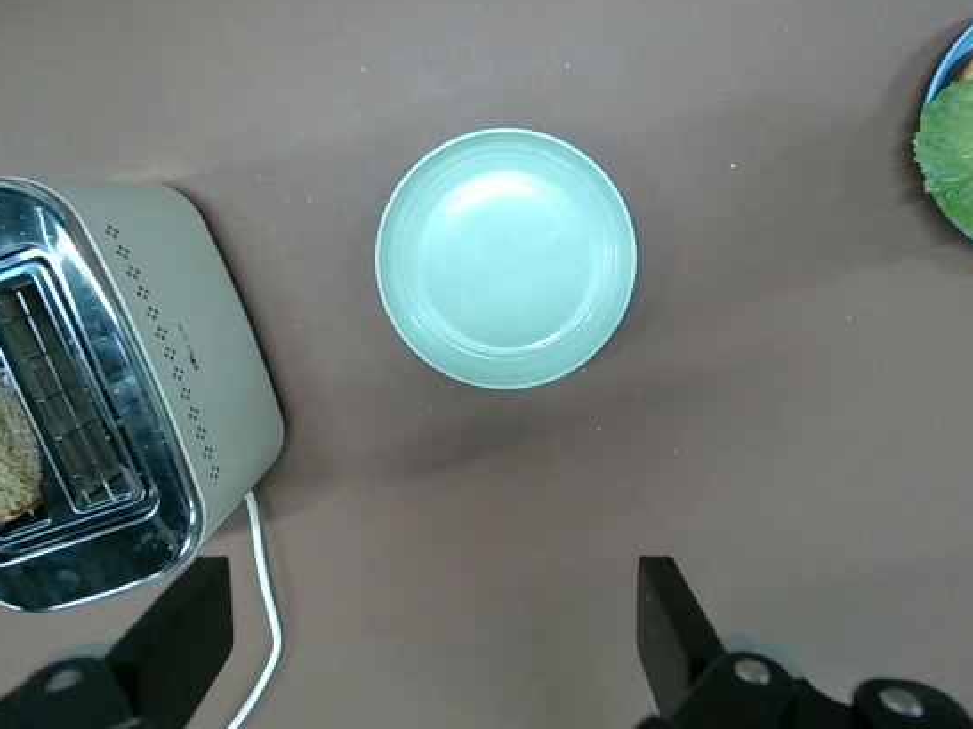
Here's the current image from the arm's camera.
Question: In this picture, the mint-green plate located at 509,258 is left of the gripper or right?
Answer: right

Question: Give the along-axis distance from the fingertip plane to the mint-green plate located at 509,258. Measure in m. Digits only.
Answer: 0.387

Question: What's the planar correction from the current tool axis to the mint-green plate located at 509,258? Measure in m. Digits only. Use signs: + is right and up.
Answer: [0.032, 0.069]

